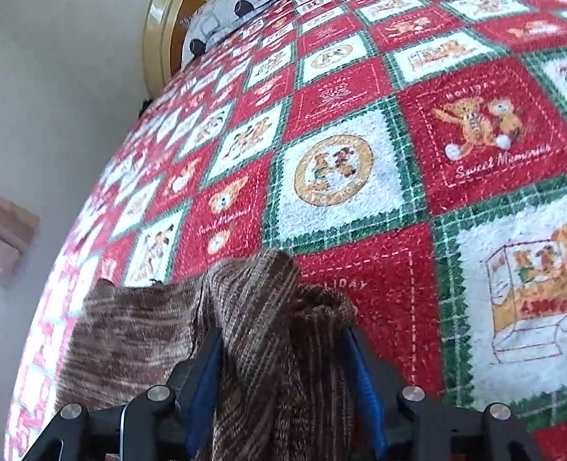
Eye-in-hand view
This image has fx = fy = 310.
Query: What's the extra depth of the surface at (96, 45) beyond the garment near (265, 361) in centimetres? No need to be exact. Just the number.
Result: 121
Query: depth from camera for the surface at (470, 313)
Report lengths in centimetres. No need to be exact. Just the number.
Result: 9
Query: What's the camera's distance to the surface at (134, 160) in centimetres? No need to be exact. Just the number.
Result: 63
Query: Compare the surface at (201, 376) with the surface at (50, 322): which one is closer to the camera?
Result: surface at (201, 376)
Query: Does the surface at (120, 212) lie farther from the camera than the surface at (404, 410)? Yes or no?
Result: Yes
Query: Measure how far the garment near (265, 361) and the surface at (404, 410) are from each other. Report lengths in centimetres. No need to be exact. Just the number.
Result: 5
